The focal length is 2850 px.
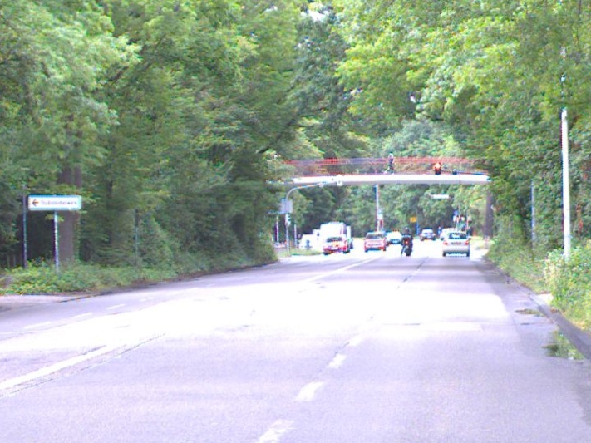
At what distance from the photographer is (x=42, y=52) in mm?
62326

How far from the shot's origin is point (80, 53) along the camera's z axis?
65.6m

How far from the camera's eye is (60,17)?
56616mm

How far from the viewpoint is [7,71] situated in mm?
62313

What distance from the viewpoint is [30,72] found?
62.7 m

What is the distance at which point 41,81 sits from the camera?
206ft

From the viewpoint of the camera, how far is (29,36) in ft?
205

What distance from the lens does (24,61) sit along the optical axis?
62.8 m
